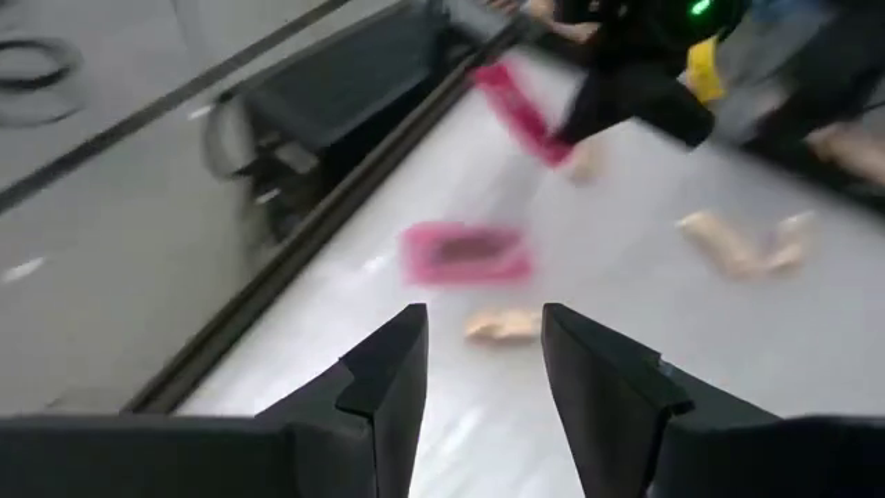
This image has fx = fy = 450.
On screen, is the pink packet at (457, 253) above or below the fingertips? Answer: above
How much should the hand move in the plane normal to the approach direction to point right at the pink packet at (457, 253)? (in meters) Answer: 0.002 left, then 0.079 down
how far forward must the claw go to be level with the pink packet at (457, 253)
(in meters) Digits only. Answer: 0.272
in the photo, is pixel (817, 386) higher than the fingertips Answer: no
